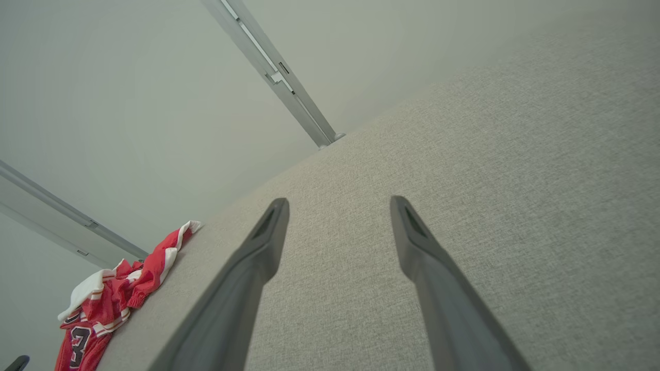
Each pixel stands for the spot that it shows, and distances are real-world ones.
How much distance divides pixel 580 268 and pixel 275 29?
2.376 feet

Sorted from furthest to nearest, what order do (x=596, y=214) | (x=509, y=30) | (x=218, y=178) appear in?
(x=218, y=178)
(x=509, y=30)
(x=596, y=214)

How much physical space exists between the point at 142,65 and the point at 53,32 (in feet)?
0.780

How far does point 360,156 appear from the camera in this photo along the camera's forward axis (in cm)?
36.8

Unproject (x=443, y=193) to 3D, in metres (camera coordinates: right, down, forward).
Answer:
(0.107, 0.008, 0.237)

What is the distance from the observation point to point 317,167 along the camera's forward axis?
42.6 cm

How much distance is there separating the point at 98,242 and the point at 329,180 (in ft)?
3.820

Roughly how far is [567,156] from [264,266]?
9.52 inches

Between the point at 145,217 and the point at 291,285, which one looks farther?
the point at 145,217

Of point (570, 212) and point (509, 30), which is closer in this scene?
point (570, 212)

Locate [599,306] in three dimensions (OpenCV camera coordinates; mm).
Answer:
(149, 67, 132)

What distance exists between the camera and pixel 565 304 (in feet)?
0.462

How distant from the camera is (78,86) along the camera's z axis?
706 mm

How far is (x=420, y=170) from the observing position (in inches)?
10.79

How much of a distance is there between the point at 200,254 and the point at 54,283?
0.888 m

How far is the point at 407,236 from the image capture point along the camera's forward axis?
8.5cm

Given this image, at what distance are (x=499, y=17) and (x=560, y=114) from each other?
57.1 cm

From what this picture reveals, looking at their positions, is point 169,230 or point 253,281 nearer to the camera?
point 253,281

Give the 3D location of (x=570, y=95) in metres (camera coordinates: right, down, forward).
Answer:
(0.229, -0.086, 0.232)

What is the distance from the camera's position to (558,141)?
0.679 ft

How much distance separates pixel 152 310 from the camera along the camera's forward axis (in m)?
0.417

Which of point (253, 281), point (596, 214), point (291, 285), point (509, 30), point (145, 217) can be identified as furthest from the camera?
point (145, 217)

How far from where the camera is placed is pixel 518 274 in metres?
0.163
